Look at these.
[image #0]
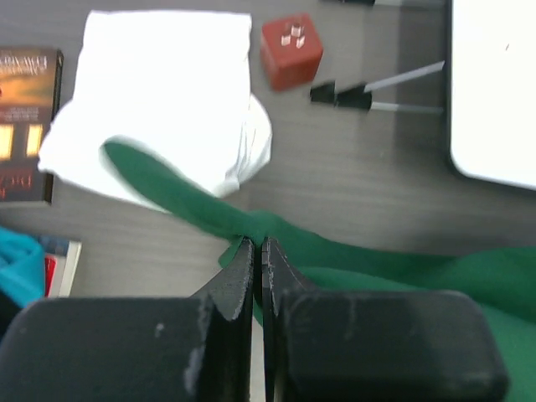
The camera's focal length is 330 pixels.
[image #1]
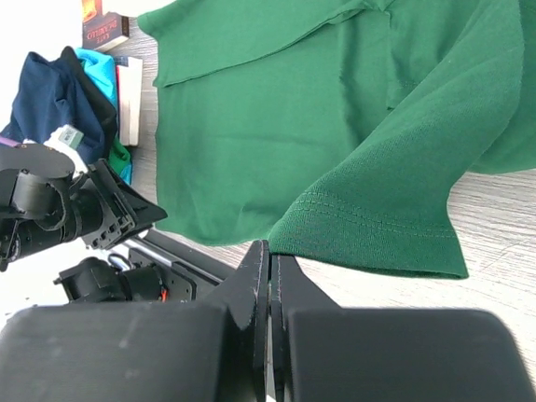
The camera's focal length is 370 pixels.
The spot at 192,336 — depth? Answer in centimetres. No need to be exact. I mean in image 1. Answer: 3 centimeters.
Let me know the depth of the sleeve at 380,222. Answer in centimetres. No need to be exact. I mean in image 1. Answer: 17 centimeters.
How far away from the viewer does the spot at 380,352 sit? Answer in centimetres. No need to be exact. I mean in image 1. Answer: 3 centimeters.
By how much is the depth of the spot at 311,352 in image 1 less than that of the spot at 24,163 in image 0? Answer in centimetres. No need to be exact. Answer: 34 centimeters.
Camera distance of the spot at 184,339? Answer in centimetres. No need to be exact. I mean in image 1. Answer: 3 centimeters.
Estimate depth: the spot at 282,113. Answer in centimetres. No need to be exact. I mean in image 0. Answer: 40 centimeters.
